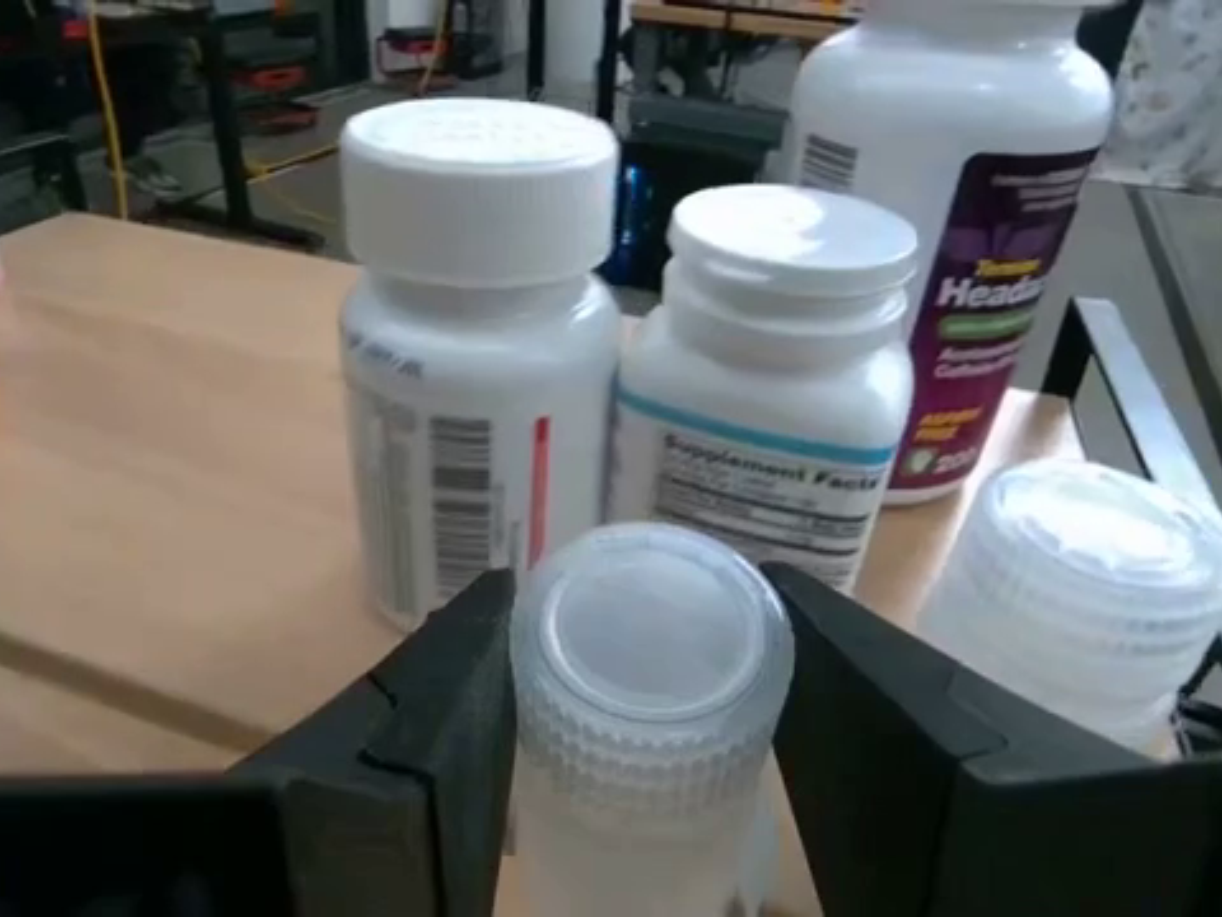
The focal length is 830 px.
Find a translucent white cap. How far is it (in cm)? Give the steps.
Pixel: (647, 668)
Opposite edges: (653, 526), (653, 813)
Size in the image = 813 − 526 = 287 px
True size ≈ 3.2 cm
Distance from the camera = focal length × true size ÷ size in the image = 830 × 3.2 ÷ 287 = 9.3 cm
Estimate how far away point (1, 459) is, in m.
0.20
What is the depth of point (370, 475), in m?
0.14
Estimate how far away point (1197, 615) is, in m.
0.10
